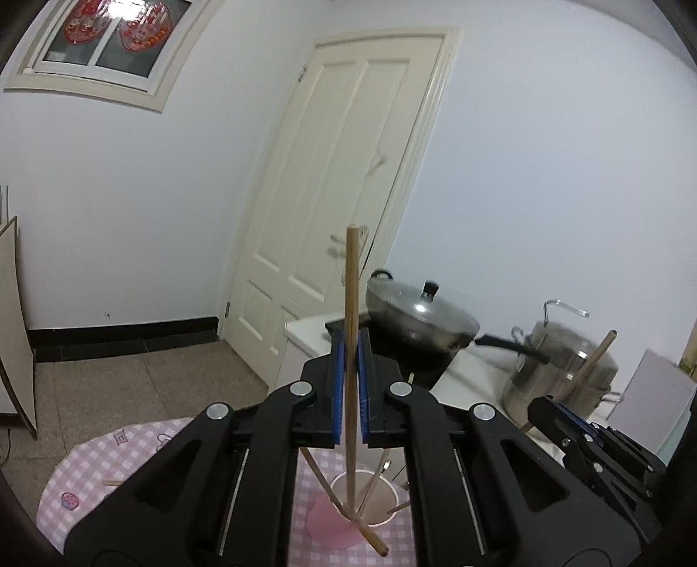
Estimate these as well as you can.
Operator: For the log: distance between the spot at pixel (233, 229) and the spot at pixel (177, 330)? I need it in inches.
Robot: 29.6 in.
Operator: For the log: distance between the spot at pixel (331, 109) and the spot at pixel (323, 330)? I need it in inches.
Robot: 42.7 in.
Operator: For the log: distance between the spot at pixel (378, 123) and the spot at pixel (436, 47)? I need it in inches.
Robot: 19.4 in.
